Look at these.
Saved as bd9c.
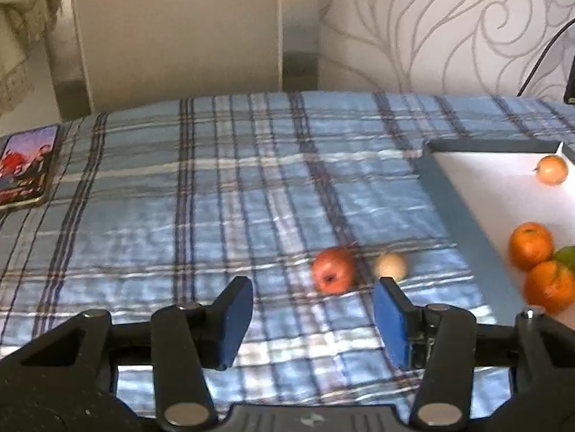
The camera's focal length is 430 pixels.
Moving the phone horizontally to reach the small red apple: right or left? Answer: Right
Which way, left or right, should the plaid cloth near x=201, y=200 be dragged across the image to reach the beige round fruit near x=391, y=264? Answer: Right
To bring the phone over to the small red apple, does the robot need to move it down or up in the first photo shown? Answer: Down
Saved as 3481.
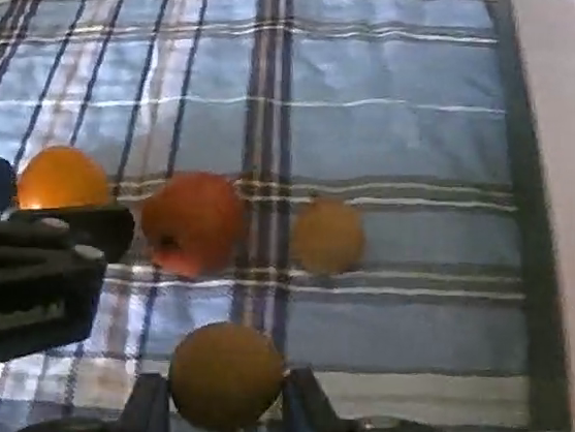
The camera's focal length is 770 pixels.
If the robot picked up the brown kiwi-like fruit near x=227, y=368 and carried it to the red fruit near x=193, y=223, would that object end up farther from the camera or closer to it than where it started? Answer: Farther
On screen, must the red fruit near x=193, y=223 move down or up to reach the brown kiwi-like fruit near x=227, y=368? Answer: Down
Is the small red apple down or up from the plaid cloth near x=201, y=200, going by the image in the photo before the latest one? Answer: Down
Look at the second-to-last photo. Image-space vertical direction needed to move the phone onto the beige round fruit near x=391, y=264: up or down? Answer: Down
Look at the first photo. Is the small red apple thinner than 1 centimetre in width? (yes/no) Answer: No
